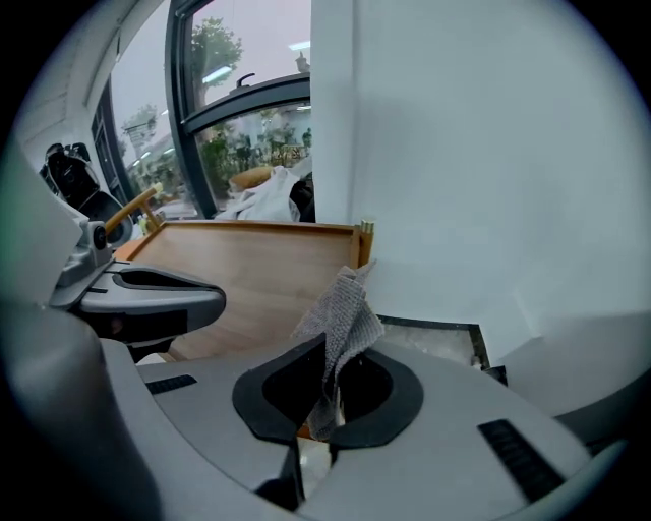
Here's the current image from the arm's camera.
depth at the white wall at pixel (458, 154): 10 inches
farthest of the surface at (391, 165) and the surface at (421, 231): the surface at (421, 231)
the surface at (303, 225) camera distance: 11 inches
